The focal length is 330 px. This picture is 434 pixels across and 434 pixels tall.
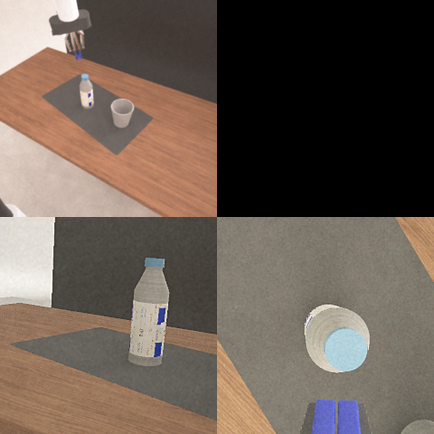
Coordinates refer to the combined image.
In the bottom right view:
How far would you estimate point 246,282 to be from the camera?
0.39 metres

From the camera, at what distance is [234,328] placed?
0.39m

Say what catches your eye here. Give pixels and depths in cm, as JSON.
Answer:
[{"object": "bottle", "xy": [339, 341], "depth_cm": 23.5}]

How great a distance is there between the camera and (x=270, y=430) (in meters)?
0.41

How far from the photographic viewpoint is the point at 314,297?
0.40 metres
